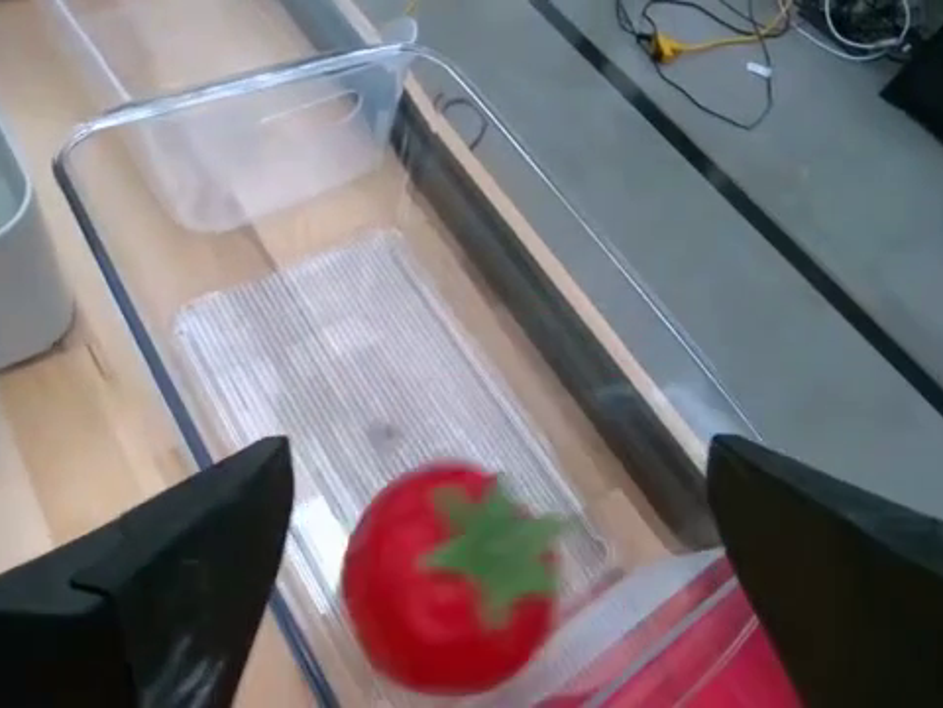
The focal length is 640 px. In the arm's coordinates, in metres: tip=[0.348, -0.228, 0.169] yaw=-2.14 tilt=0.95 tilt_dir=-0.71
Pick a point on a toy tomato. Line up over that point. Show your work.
Toy tomato: at (444, 577)
Going straight down, the gripper lands at: (407, 601)
Error right in the picture ≈ 0.011 m
Error up in the picture ≈ 0.007 m
Picture right, in the arm's axes = (cos(yaw), sin(yaw)) = (cos(-2.14), sin(-2.14)) = (-0.539, -0.842)
Picture up, in the arm's axes = (-sin(yaw), cos(yaw)) = (0.842, -0.539)
Move = error right × picture right + error up × picture up = 0.011 × (-0.539, -0.842) + 0.007 × (0.842, -0.539) = (0.000, -0.013) m
Goal = tip + move = (0.348, -0.228) + (0.000, -0.013) = (0.348, -0.241) m
Distance to move = √(0.000² + (-0.013)²) = 0.013 m
Lined up before moving (within 0.02 m)? 0.013 < 0.02, so yes
